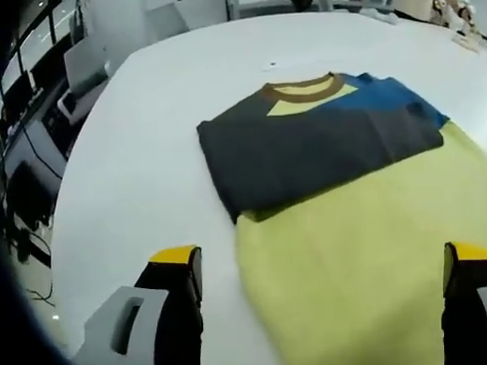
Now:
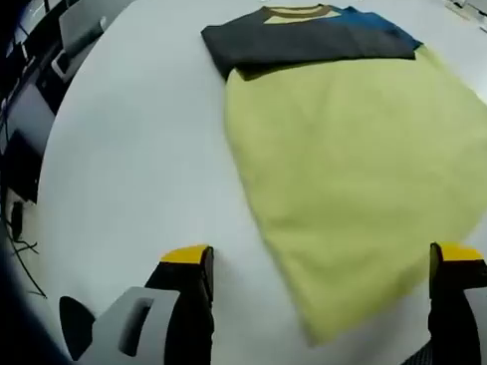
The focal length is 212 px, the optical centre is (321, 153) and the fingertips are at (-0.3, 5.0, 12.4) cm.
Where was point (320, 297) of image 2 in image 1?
out of view
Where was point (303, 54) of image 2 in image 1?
[321, 177]
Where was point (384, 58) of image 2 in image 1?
[412, 155]
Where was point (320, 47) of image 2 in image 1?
[339, 160]
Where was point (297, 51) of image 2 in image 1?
[313, 172]
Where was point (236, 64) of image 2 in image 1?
[244, 207]
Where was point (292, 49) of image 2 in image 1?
[307, 169]
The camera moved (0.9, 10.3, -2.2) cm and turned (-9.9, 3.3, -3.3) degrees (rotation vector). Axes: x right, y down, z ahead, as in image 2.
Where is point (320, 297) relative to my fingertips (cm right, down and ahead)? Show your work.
Match in image 1: out of view, so can't triangulate
Estimated depth ≈ 10.9 cm
Right of the camera ≈ 0.0 cm
Down from the camera ≈ 8.9 cm
Offset = (right, down, depth) - fingertips = (0.0, 8.9, 10.9) - (-0.3, 5.0, 12.4) = (0.3, 3.9, -1.5) cm
If I closed now, would that point be between the fingertips? no
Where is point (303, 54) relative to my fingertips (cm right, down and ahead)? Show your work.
Match in image 1: (321, 177)
Lens distortion: too large to triangulate
Estimated depth ≈ 22.9 cm
Right of the camera ≈ -2.1 cm
Down from the camera ≈ -11.7 cm
Offset = (right, down, depth) - fingertips = (-2.1, -11.7, 22.9) - (-0.3, 5.0, 12.4) = (-1.8, -16.7, 10.5) cm
If I closed now, would that point be between the fingertips? no
